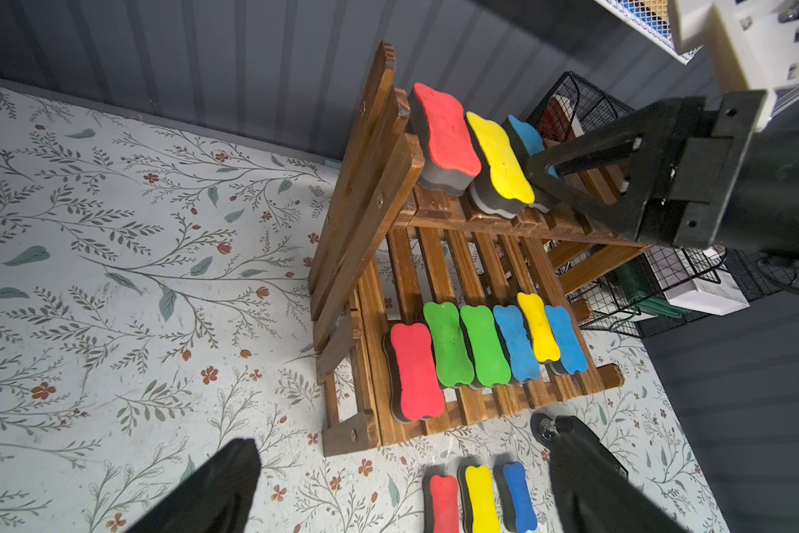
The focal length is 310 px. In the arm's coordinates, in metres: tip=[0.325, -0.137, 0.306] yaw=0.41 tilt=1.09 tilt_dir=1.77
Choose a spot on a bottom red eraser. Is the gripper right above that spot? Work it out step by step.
Bottom red eraser: pixel (441, 487)
Going straight down, the gripper lands at: (293, 481)
Offset right in the image ≈ 0.162 m
Offset up in the image ≈ -0.004 m
Image right, in the arm's axes = (cos(yaw), sin(yaw)) = (cos(0.41), sin(0.41)) = (0.917, 0.399)
Image up, in the arm's axes = (-sin(yaw), cos(yaw)) = (-0.399, 0.917)
Move = offset right × image right + offset up × image up = 0.162 × (0.917, 0.399) + (-0.004) × (-0.399, 0.917) = (0.150, 0.061) m
New position = tip + move = (0.325, -0.137) + (0.150, 0.061) = (0.475, -0.076) m
Length of the move = √(0.150² + 0.061²) = 0.162 m
Lined up (within 0.02 m)? 0.162 ≥ 0.02, so no
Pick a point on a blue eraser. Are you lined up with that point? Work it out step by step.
Blue eraser: pixel (508, 316)
Going straight down, the gripper lands at: (293, 481)
Offset right in the image ≈ 0.163 m
Offset up in the image ≈ 0.127 m
Image right, in the arm's axes = (cos(yaw), sin(yaw)) = (cos(0.41), sin(0.41)) = (0.917, 0.399)
Image up, in the arm's axes = (-sin(yaw), cos(yaw)) = (-0.399, 0.917)
Move = offset right × image right + offset up × image up = 0.163 × (0.917, 0.399) + 0.127 × (-0.399, 0.917) = (0.099, 0.181) m
New position = tip + move = (0.325, -0.137) + (0.099, 0.181) = (0.424, 0.044) m
Length of the move = √(0.099² + 0.181²) = 0.206 m
Lined up (within 0.02 m)? 0.206 ≥ 0.02, so no
